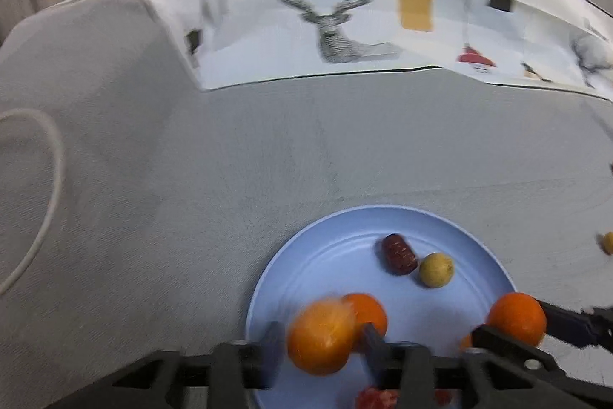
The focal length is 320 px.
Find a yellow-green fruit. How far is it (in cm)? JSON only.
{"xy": [435, 270], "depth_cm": 21.8}
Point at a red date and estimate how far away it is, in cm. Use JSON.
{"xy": [402, 261], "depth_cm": 22.3}
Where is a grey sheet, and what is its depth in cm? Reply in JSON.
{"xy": [187, 188], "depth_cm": 24.3}
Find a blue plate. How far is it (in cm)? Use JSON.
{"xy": [331, 259], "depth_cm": 22.8}
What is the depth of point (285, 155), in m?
0.29
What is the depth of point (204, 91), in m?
0.34
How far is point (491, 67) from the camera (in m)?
0.43
